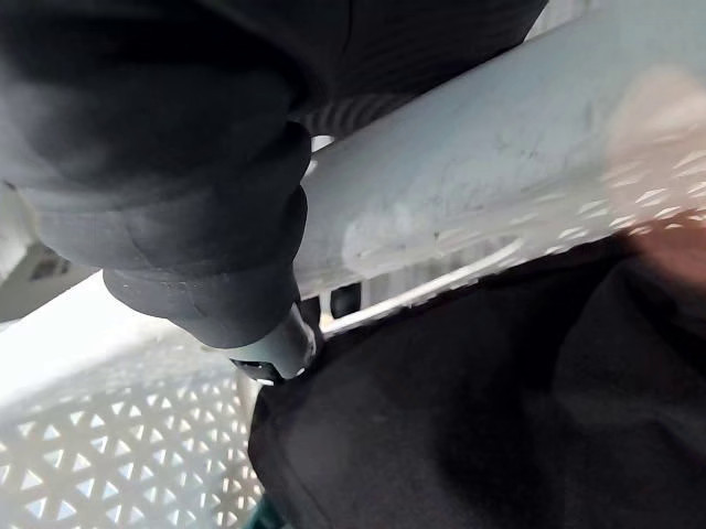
What is the true 3D distance from pixel <526, 190> to pixel <237, 320>, in centimeters? Format: JSON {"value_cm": 7.2}
Depth reading at pixel <45, 142>, in centimeters? Format: JSON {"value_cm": 3.8}
Looking at this photo, what's the depth of pixel <505, 96>, in centimeters? Format: JSON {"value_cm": 7.0}
What's the straight distance from pixel <571, 61> over to pixel <505, 96>, in centimeters? Format: JSON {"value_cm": 1.3}
how far pixel <45, 142> from pixel <438, 79>
Measure in centimeters. Format: JSON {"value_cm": 7.9}
Give the depth of pixel <438, 79> relative to the camera. Measure in centimeters. Format: JSON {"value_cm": 8.1}
Check whether the distance from the camera to pixel <622, 122> exceeds 10 cm. Format: JSON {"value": false}
